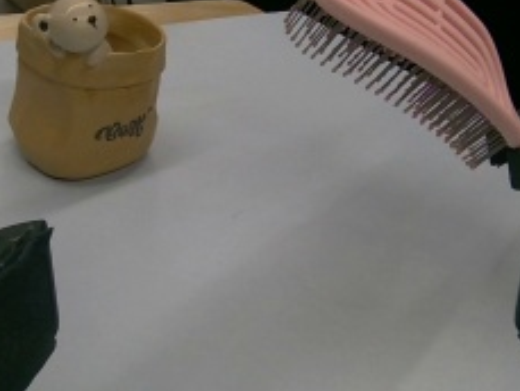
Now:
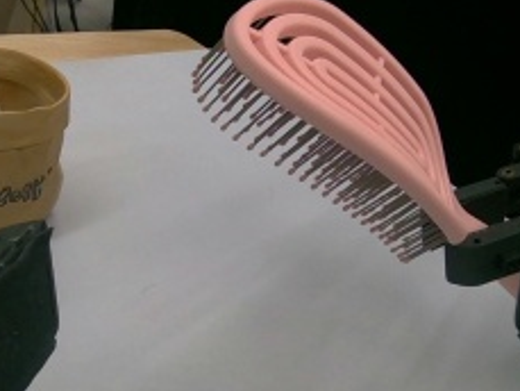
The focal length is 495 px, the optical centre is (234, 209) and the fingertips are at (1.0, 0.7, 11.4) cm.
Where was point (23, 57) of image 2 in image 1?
[122, 12]
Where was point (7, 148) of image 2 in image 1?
[118, 87]
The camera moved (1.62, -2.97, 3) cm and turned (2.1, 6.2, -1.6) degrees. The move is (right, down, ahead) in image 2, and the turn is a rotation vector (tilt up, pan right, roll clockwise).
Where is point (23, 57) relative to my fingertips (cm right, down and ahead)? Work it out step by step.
Same point in image 1: (122, 12)
Lens distortion: small
Without the rotation = (122, 12) rotated by (-2.1, -6.2, 1.6) degrees = (72, 23)
Disparity in x = 72 − 23 = 49 px
Pixels from centre = 72 − 234 = -162 px
Depth = (focal length × move right − pixels from centre × move ahead) / disparity = (495 × 1.62 − (-162) × 3) / 49 = (801.9 − (-486)) / 49 = 1287.9 / 49 = 26.3 cm
Right of the camera = (x − centre x) × depth / focal length = (23 − 234) × 26.3 / 495 = -11.2 cm
Down from the camera = (y − centre y) × depth / focal length = (57 − 209) × 26.3 / 495 = -8.1 cm
From the fingertips = (right, down, depth) − fingertips = (-11.2, -8.1, 26.3) − (1.0, 0.7, 11.4) = (-12.2, -8.8, 14.9) cm
Would closing now pinch that exact spot? no
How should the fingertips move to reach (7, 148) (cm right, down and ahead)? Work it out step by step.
Same point in image 1: (118, 87)
Lens distortion: small
Without the rotation = (118, 87) rotated by (-2.1, -6.2, 1.6) degrees = (64, 99)
Disparity in x = 64 − 7 = 57 px
Pixels from centre = 64 − 234 = -170 px
Depth = (focal length × move right − pixels from centre × move ahead) / disparity = (495 × 1.62 − (-170) × 3) / 57 = (801.9 − (-510)) / 57 = 1311.9 / 57 = 23.0 cm
Right of the camera = (x − centre x) × depth / focal length = (7 − 234) × 23.0 / 495 = -10.5 cm
Down from the camera = (y − centre y) × depth / focal length = (148 − 209) × 23.0 / 495 = -2.8 cm
From the fingertips = (right, down, depth) − fingertips = (-10.5, -2.8, 23.0) − (1.0, 0.7, 11.4) = (-11.5, -3.5, 11.6) cm
Would closing now pinch that exact spot? no
